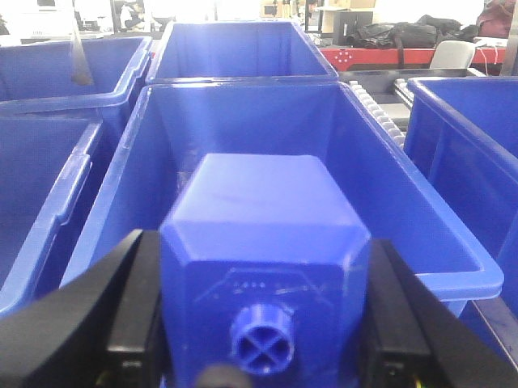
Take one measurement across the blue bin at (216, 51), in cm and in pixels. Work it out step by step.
Actual size ≈ 34.2 cm
Edge pixels: (156, 53), (319, 50)
Size in pixels = √((319 - 156)² + (53 - 50)²) = 163 px
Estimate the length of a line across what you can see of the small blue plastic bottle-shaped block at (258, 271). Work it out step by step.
Actual size ≈ 4.1 cm
Edge pixels: (162, 271), (367, 271)
Size in pixels = 367 - 162 = 205 px
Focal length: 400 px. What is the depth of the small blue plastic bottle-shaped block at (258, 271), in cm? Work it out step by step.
Depth = focal length · actual size / size in pixels = 400 · 4.1 / 205 = 8.0 cm
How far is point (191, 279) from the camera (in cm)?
7.3
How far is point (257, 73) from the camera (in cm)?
110.4
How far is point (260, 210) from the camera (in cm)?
8.5
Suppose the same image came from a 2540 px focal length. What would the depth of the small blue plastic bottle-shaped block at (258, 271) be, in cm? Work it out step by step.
Depth = focal length · actual size / size in pixels = 2540 · 4.1 / 205 = 50.8 cm
